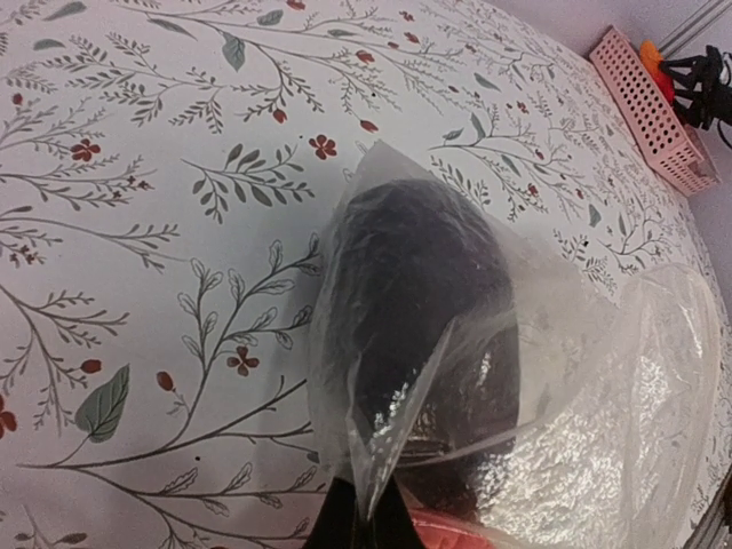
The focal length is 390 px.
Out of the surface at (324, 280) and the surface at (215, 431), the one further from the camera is the surface at (324, 280).
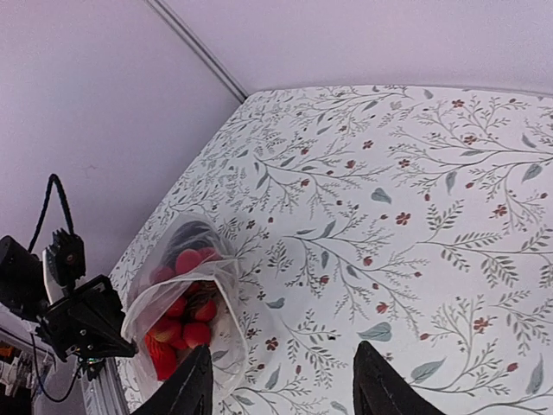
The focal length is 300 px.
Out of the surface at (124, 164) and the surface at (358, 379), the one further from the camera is the surface at (124, 164).
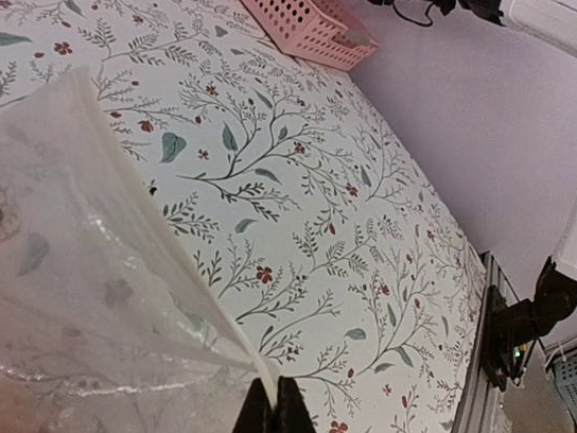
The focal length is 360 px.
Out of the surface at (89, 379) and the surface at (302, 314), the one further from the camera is the surface at (302, 314).
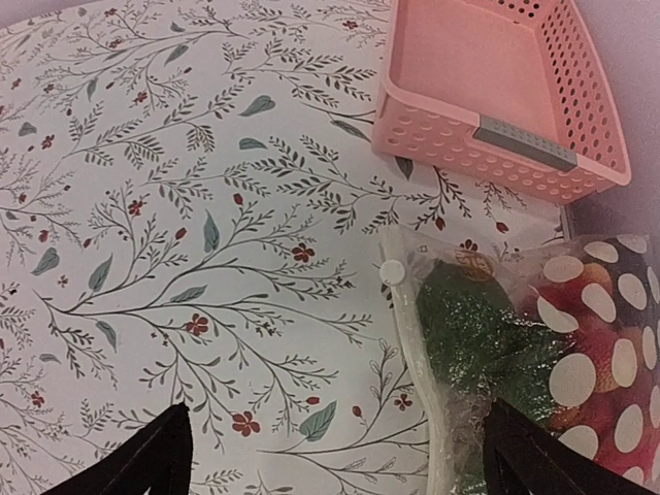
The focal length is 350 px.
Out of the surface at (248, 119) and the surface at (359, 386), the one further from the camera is the surface at (248, 119).
